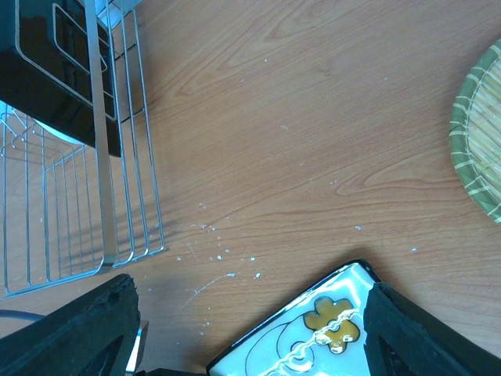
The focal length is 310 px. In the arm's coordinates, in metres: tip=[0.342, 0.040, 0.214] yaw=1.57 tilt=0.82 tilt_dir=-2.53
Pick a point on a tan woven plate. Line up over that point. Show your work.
Tan woven plate: at (475, 117)
Spot straight below the gripper: (378, 254)
Gap right in the picture ≈ 0.079 m
Gap up in the picture ≈ 0.102 m
Picture right, in the arm's axes = (cos(yaw), sin(yaw)) = (cos(1.57), sin(1.57)) = (0.001, 1.000)
Picture up, in the arm's axes = (-sin(yaw), cos(yaw)) = (-1.000, 0.001)
Move = gap right * picture right + gap up * picture up = 0.079 * (0.001, 1.000) + 0.102 * (-1.000, 0.001) = (-0.102, 0.079) m
New position = tip + move = (0.342, 0.040) + (-0.102, 0.079) = (0.240, 0.119) m
Length of the move = sqrt((-0.102)^2 + 0.079^2) = 0.129 m
Lined up before moving (within 0.02 m)? 0.129 >= 0.02, so no
